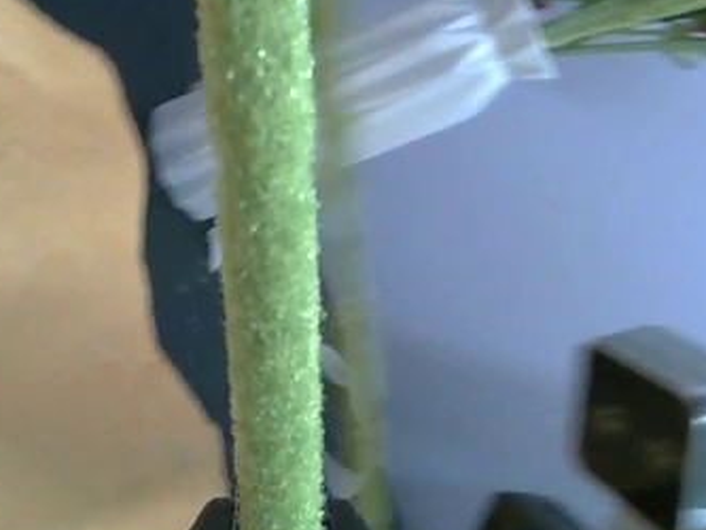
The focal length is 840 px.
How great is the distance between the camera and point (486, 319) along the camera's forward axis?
77.3 centimetres

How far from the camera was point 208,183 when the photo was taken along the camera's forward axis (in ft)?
1.693

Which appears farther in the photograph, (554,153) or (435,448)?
(435,448)

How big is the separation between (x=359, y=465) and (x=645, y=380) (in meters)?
0.493

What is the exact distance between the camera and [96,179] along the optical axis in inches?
16.98

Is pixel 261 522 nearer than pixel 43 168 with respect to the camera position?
Yes

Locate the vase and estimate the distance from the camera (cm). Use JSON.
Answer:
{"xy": [435, 77], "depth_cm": 46.8}

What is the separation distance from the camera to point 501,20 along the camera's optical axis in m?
0.459

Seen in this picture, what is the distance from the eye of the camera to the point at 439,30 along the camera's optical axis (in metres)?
0.463

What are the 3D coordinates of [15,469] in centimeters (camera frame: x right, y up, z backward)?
(-13.1, -8.0, -31.3)

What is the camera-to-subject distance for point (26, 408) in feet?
1.088

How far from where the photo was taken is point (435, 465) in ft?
2.617

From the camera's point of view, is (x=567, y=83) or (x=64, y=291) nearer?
(x=64, y=291)

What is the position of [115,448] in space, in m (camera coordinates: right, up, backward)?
(-0.106, -0.082, -0.365)

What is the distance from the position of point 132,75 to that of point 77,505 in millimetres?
291

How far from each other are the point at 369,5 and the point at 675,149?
11.73 inches

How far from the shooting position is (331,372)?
0.675m

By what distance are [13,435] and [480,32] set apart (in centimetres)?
31.7
